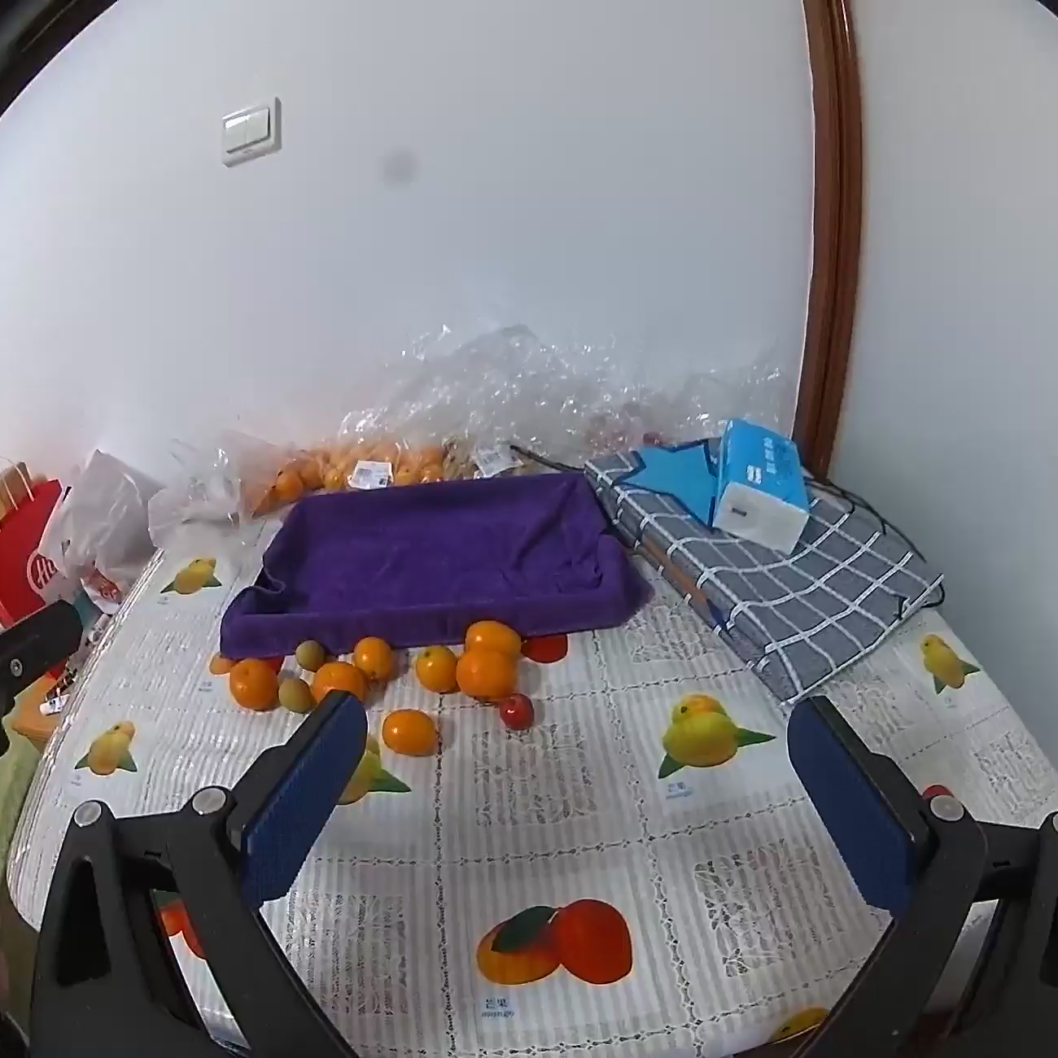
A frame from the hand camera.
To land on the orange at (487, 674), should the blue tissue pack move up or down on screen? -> Down
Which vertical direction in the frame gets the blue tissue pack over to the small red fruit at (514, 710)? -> Down
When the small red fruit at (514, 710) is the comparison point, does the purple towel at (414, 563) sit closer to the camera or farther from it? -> Farther
